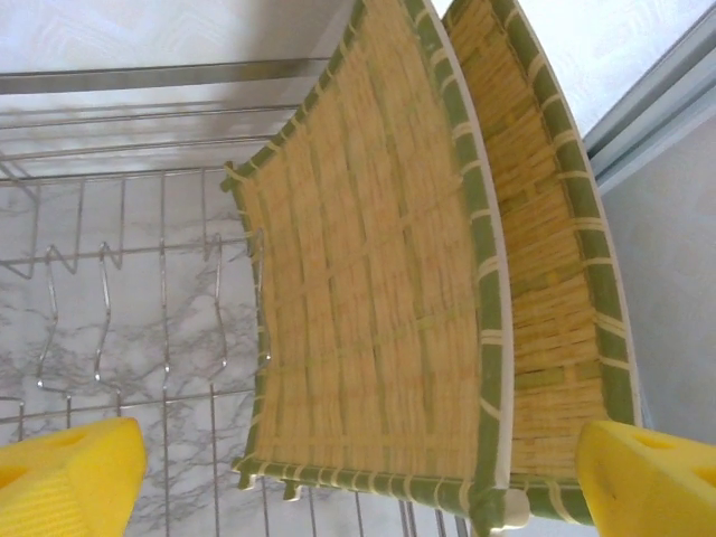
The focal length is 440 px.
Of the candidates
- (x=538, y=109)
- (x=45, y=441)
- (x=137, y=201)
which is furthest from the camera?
(x=137, y=201)

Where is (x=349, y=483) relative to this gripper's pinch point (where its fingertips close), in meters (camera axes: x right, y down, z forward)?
(-0.004, 0.060, 0.106)

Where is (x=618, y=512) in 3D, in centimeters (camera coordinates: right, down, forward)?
(4.8, 4.4, 8.0)

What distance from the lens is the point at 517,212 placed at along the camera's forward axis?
171 millimetres

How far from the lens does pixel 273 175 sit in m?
0.292

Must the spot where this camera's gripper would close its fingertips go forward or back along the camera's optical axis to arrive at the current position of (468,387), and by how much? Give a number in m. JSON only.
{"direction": "forward", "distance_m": 0.041}

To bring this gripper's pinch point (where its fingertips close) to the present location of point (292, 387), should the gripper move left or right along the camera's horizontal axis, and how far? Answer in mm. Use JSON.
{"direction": "left", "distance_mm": 39}

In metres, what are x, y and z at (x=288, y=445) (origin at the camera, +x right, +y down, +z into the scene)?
(-0.040, 0.100, 0.252)

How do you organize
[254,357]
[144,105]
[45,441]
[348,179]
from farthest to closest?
[254,357]
[144,105]
[348,179]
[45,441]

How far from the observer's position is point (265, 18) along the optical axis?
0.775ft

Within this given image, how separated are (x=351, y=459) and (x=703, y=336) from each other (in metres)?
0.285

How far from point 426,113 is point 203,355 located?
0.813 ft

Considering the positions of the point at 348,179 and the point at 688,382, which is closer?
the point at 348,179

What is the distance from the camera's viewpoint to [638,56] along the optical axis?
297 mm

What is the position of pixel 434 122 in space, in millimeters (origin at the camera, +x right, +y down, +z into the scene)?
(28, -54, 159)

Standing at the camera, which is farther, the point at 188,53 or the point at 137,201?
the point at 137,201

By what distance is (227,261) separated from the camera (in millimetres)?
348

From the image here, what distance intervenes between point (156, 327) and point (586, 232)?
0.299m

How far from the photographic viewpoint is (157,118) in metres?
0.297

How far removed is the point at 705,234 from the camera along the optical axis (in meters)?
0.314

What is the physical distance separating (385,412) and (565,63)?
0.864 ft

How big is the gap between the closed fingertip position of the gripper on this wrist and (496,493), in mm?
41

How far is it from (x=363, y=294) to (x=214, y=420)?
160mm

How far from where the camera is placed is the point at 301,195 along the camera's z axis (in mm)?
265

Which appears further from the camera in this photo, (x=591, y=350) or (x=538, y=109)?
(x=538, y=109)

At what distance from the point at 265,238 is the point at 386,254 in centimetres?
13.6

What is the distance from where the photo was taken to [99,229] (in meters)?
0.346
